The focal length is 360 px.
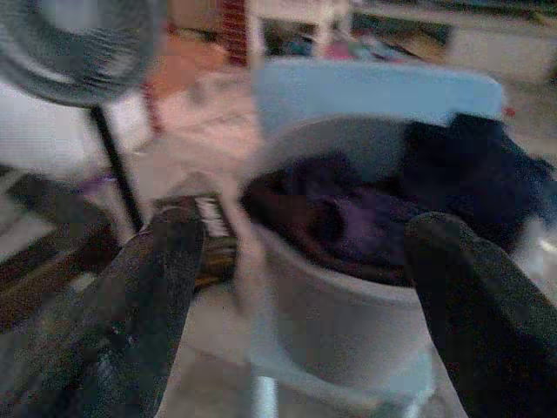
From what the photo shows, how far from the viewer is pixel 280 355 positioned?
0.579m

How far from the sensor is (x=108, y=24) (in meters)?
0.546

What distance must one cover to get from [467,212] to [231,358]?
0.700 m

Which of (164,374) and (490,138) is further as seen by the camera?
(490,138)

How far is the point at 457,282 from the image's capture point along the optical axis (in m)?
0.077

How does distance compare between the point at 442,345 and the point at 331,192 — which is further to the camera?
the point at 331,192

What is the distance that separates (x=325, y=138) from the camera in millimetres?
534

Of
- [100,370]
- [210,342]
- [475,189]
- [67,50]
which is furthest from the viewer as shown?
[210,342]

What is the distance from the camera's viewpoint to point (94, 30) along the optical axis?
0.539m

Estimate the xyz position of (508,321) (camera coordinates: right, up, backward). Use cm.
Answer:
(3.9, -2.0, -6.1)

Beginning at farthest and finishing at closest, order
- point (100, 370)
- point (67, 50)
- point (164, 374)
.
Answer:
point (67, 50) > point (164, 374) > point (100, 370)

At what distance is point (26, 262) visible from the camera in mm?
537

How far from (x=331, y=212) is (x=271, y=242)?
67mm

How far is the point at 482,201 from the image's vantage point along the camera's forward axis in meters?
0.395

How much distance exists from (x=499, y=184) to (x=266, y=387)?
0.535 meters

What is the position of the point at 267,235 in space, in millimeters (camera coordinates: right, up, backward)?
(-14, -25, -320)

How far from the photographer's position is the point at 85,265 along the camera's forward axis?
58.8cm

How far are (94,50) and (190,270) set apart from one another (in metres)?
0.592

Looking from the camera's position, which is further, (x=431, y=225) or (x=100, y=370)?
(x=431, y=225)

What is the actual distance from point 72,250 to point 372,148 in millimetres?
492

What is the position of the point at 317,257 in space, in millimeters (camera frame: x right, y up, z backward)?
(28, -41, -297)

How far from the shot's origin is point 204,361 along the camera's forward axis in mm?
884

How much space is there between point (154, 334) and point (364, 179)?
0.520 metres
